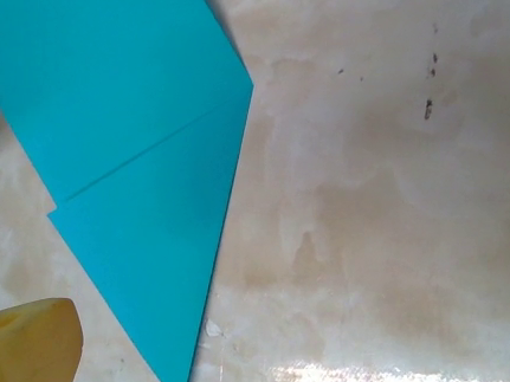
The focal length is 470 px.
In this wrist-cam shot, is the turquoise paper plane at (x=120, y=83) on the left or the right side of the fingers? left
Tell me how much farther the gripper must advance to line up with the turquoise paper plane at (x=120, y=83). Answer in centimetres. 11.0
